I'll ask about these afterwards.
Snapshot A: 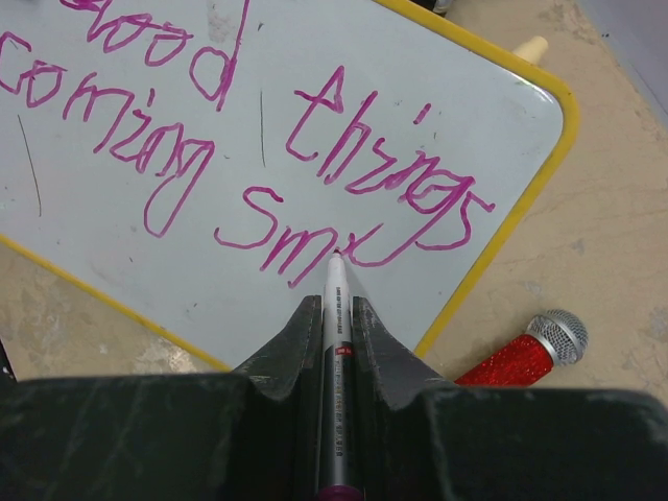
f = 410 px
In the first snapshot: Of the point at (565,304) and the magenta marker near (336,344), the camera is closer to the magenta marker near (336,344).
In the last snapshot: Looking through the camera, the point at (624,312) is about 409mm away.
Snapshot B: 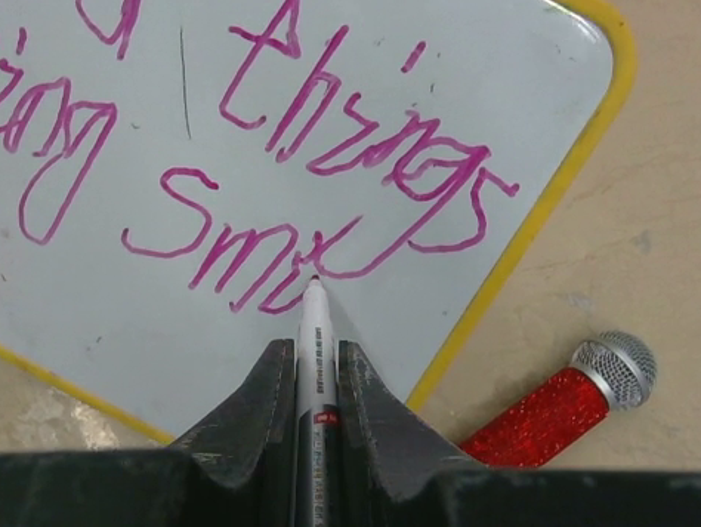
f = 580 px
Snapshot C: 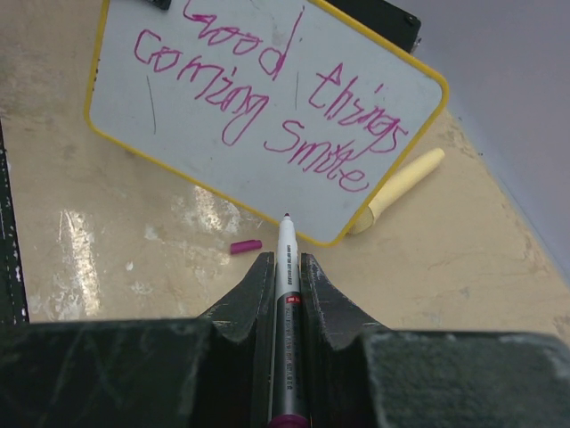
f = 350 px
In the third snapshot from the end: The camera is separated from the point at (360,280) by 198mm.
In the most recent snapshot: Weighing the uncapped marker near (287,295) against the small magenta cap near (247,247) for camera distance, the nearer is the uncapped marker.
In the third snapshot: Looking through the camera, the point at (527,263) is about 545mm away.
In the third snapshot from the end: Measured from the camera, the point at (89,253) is 232mm away.
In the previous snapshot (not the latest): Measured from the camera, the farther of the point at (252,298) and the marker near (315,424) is the point at (252,298).
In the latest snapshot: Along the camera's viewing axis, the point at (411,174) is 526mm out.
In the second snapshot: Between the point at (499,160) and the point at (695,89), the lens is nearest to the point at (499,160).
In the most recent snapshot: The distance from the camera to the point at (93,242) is 416mm.
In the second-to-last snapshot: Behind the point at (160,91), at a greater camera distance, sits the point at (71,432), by 157mm.
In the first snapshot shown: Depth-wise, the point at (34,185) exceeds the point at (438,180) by 50mm.
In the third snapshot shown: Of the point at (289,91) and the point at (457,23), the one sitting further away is the point at (457,23).
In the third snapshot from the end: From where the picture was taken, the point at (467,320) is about 389mm away.
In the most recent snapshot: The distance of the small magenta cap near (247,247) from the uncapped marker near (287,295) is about 334mm.
